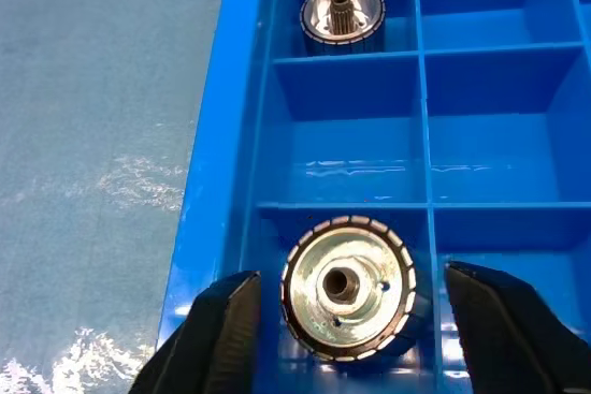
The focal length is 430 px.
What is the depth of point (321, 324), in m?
0.117
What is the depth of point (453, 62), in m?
0.143
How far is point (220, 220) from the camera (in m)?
0.107
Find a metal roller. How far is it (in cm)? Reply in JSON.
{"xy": [351, 293], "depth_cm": 11.4}
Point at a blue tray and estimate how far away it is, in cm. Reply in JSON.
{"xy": [495, 137], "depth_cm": 16.2}
